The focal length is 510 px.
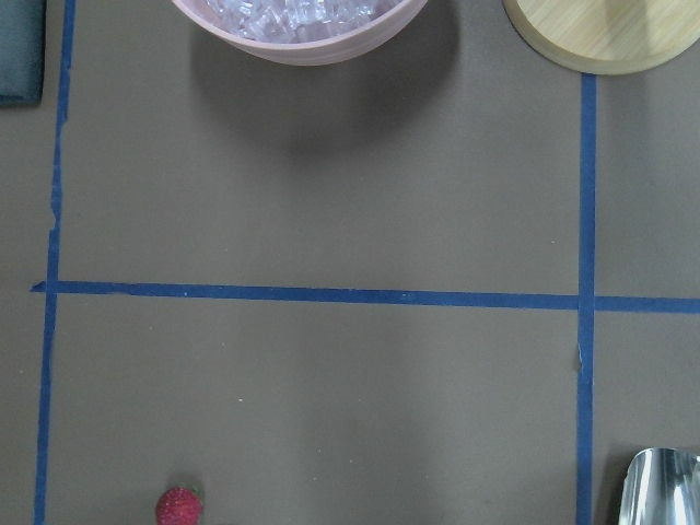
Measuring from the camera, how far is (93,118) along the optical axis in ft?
1.316

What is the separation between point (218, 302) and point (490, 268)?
20.1 cm

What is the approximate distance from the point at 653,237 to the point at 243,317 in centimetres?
29.1

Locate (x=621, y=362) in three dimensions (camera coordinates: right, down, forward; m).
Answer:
(0.181, 0.068, 0.338)

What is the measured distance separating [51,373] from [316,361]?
0.213m

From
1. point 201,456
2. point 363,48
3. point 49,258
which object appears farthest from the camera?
point 49,258

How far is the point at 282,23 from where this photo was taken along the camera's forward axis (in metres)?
0.324

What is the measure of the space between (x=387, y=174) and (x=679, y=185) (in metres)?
0.196

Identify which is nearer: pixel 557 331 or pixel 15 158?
pixel 557 331

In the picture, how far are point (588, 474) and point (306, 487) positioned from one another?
194 millimetres

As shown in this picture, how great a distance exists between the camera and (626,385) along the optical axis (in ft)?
1.105

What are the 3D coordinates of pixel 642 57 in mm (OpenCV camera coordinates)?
(193, -135, 335)

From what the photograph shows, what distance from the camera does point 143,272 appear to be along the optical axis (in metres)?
0.389

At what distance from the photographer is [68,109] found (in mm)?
405

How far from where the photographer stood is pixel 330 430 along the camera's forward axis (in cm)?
36.4

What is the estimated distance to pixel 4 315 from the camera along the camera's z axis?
0.405m

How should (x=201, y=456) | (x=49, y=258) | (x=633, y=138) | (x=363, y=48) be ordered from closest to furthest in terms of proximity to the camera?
(x=363, y=48)
(x=633, y=138)
(x=201, y=456)
(x=49, y=258)

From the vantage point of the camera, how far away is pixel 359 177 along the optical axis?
36.9 centimetres

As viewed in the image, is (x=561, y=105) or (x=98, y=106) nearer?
(x=561, y=105)

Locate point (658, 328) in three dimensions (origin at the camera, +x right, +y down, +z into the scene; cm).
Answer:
(20.4, 4.5, 33.5)

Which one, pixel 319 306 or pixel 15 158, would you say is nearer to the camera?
pixel 319 306

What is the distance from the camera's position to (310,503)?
364 millimetres
